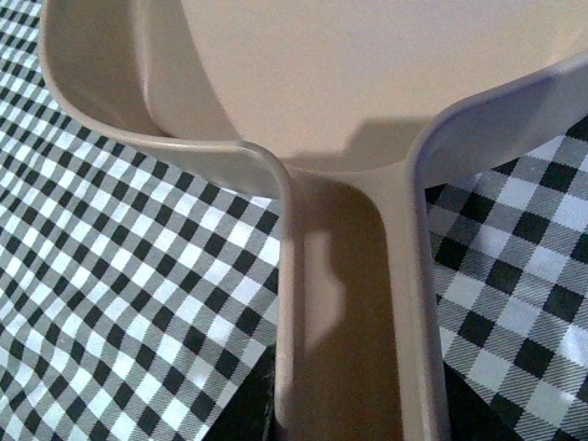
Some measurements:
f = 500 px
Between the point at (277, 410) and the point at (526, 196), which is at greater depth? -> Probably the point at (526, 196).
Distance of the point at (450, 202) from the lens? -> Close to 0.189 metres.
the depth at the point at (267, 262)? -> Roughly 0.216 metres.
Say which is nearer to the lens: the point at (191, 366) or the point at (75, 105). -> It looks like the point at (75, 105) is nearer.
How far into the scene is the point at (100, 371), counting from the camera? -> Approximately 0.238 metres.
